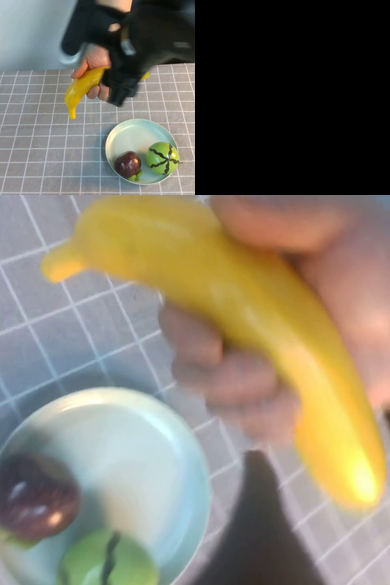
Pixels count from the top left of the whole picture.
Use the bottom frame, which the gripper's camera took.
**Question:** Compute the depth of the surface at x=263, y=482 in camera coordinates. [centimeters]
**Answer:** 9.7

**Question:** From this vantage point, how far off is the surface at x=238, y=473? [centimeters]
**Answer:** 48.6

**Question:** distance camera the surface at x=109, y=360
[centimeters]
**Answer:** 42.4

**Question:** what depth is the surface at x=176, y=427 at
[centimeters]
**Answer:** 44.7

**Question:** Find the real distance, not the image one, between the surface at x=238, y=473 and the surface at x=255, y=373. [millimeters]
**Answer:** 348

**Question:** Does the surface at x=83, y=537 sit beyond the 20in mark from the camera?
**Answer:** nope

